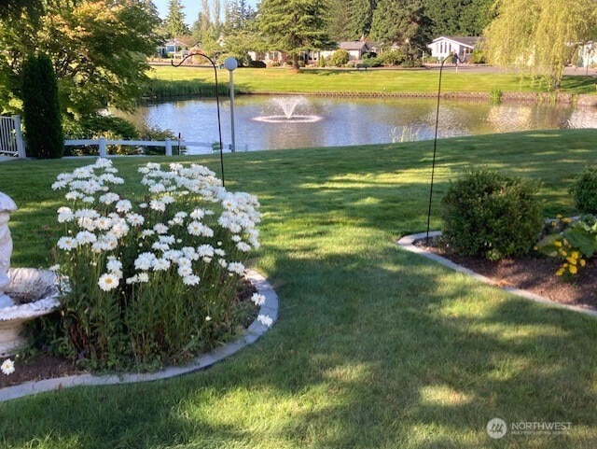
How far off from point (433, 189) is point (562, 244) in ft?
9.53

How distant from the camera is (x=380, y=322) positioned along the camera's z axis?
3.29m

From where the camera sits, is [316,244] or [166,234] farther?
[316,244]

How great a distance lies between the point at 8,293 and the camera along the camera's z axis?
3.23m

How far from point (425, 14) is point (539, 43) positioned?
3560cm

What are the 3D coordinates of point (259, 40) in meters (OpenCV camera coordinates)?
(-3.86, -18.32, 53.97)

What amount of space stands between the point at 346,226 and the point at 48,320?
10.3 feet

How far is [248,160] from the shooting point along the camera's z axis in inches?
384

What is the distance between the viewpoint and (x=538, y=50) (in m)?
27.7

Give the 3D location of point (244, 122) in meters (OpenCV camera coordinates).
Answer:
(-2.27, -4.30, 22.91)

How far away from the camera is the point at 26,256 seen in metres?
4.24

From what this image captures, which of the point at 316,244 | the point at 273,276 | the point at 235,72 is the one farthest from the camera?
the point at 235,72

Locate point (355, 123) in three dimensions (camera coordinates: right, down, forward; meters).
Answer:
(2.40, -4.22, 22.66)

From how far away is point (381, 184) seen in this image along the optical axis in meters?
7.46

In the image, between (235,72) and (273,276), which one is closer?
(273,276)

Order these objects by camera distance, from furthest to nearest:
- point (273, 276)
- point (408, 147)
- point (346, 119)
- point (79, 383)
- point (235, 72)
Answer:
point (235, 72), point (346, 119), point (408, 147), point (273, 276), point (79, 383)

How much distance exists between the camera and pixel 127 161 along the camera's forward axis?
9367 mm

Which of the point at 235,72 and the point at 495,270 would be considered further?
the point at 235,72

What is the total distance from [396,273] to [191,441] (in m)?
2.35

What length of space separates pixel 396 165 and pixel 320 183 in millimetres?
1974

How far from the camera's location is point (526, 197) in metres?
4.35

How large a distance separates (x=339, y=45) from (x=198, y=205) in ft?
201

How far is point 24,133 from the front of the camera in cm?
1105
